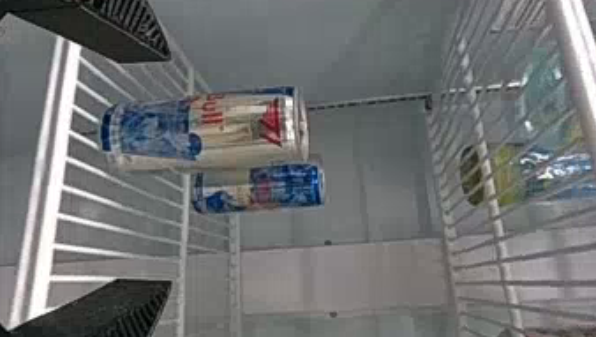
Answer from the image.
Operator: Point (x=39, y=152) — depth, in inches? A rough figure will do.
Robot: Looking through the camera, point (x=39, y=152) is about 8 in away.
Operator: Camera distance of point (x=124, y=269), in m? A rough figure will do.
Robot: The distance between the lens and point (x=124, y=269) is 0.55 m.
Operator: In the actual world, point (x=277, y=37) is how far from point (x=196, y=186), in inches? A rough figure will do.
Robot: In the real scene, point (x=277, y=37) and point (x=196, y=186) are separated by 7 in, point to point.
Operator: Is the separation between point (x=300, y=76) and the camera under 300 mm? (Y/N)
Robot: N.
